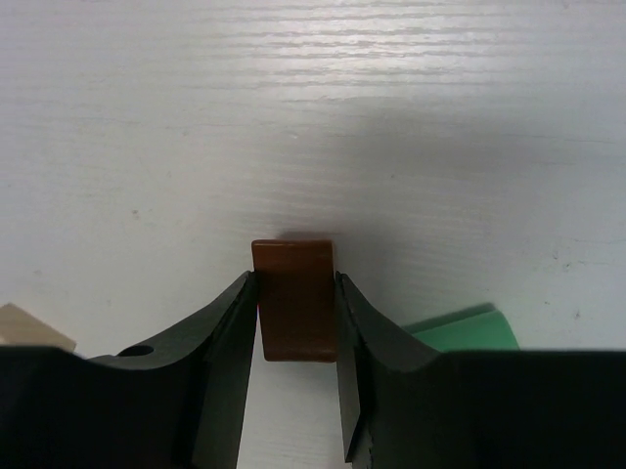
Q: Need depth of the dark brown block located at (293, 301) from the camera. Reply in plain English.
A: The distance between the camera and the dark brown block located at (293, 301) comes out to 14.9 cm.
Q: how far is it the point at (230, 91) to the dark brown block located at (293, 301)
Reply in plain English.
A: The estimated distance from the dark brown block located at (293, 301) to the point at (230, 91) is 8.8 cm.
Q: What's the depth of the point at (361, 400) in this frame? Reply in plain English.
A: Seen from the camera, the point at (361, 400) lies at a depth of 7.5 cm.
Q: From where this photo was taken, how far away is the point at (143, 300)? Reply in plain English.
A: The point at (143, 300) is at a depth of 19.4 cm.
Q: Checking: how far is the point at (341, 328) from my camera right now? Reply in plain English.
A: Looking through the camera, the point at (341, 328) is about 11.8 cm away.
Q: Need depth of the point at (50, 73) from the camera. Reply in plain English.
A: Measured from the camera, the point at (50, 73) is 16.4 cm away.
